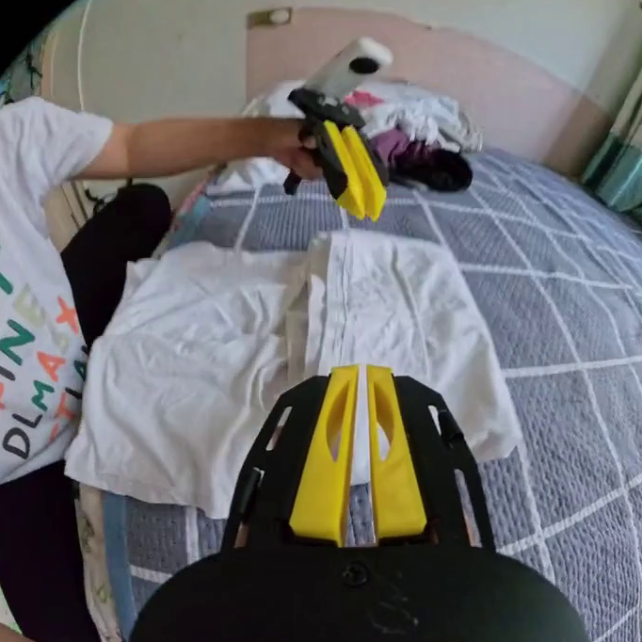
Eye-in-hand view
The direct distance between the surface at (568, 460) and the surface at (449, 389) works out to 15.7cm.
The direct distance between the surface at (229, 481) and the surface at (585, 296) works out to 54.9cm.
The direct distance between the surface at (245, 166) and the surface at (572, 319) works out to 59.7cm.
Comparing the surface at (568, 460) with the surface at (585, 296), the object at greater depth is the surface at (585, 296).
